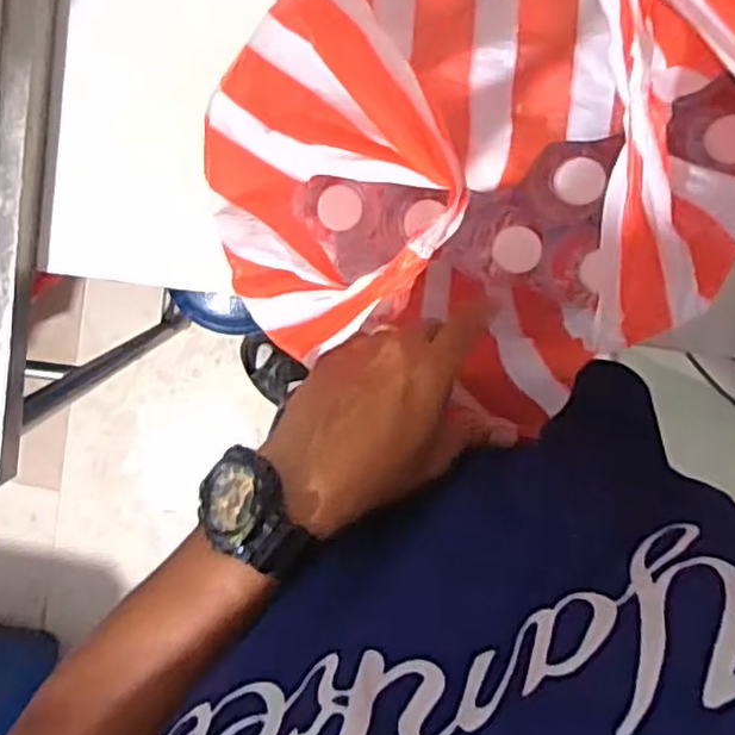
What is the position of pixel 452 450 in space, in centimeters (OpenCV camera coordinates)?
(4.4, 4.2, 43.6)

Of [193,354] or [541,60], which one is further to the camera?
[193,354]

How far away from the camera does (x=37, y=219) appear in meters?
0.686

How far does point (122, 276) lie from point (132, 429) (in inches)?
33.15

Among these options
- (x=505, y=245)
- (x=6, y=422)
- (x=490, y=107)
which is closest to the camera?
(x=490, y=107)

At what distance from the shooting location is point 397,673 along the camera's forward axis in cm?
32.5

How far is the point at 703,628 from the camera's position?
29.0cm

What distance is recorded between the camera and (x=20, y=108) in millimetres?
627

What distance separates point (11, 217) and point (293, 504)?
0.458 m

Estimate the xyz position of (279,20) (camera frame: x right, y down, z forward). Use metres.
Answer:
(-0.057, -0.224, 0.438)

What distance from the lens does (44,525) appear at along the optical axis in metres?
1.581

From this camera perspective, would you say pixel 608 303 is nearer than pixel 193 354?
Yes

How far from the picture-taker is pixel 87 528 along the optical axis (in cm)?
158.9

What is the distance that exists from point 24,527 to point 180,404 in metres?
0.424

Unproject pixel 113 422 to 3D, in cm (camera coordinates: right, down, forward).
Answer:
(-54.6, 10.7, 154.8)

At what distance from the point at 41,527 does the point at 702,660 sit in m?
1.555

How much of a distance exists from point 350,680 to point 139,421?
1.328 m

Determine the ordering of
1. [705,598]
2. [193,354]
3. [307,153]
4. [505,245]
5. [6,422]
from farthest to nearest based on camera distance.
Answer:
[193,354]
[6,422]
[505,245]
[307,153]
[705,598]

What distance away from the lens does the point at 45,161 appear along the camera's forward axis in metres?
0.681

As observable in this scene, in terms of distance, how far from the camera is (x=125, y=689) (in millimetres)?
385

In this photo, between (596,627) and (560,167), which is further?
(560,167)

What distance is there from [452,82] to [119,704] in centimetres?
39.3

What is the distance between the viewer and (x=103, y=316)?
1.522 m
